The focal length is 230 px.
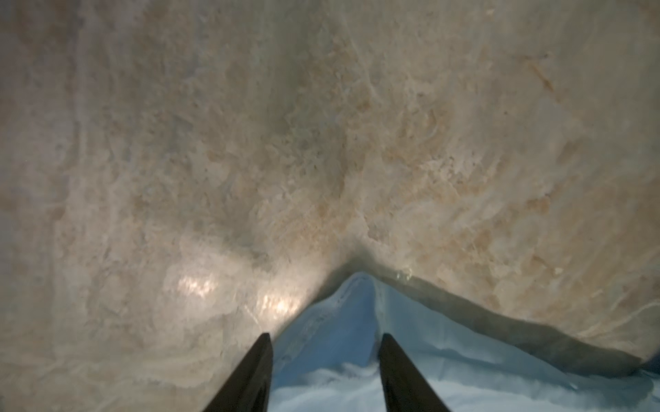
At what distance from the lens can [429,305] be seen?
0.468 ft

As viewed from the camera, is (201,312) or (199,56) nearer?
(199,56)

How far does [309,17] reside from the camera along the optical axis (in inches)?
3.21

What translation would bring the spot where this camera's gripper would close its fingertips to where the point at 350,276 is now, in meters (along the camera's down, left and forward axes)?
(-0.019, -0.014, 0.028)

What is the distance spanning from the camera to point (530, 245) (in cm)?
14.2

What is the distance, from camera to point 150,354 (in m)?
0.115

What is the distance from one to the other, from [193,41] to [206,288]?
93mm

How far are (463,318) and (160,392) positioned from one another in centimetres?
18.4

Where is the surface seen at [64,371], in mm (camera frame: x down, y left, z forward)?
(71, 123, 109)

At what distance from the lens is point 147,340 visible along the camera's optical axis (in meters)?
0.112

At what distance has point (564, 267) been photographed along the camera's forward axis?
157 mm

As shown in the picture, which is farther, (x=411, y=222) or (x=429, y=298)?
(x=429, y=298)

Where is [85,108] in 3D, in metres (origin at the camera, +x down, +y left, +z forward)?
(-0.033, 0.081, 0.078)

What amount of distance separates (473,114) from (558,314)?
17.1 cm

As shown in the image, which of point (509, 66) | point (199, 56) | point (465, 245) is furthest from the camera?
point (465, 245)

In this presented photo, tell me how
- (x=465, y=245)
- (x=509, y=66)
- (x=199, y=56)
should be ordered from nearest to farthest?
1. (x=199, y=56)
2. (x=509, y=66)
3. (x=465, y=245)

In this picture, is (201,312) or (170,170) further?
(201,312)

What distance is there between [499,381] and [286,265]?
0.148m

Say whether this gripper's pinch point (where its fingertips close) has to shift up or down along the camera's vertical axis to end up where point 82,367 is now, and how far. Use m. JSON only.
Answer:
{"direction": "down", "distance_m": 0.019}

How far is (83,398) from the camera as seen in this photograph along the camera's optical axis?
0.380 ft

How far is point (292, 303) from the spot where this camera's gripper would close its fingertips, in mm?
32

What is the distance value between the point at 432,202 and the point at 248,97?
0.314 ft

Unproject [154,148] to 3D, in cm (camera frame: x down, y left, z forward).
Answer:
(-2.2, 6.3, 8.6)

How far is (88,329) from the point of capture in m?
0.104

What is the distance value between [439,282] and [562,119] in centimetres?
10.0

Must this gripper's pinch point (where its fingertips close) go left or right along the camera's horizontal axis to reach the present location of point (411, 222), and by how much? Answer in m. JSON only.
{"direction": "right", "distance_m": 0.046}

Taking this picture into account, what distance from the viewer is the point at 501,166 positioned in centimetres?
11.9
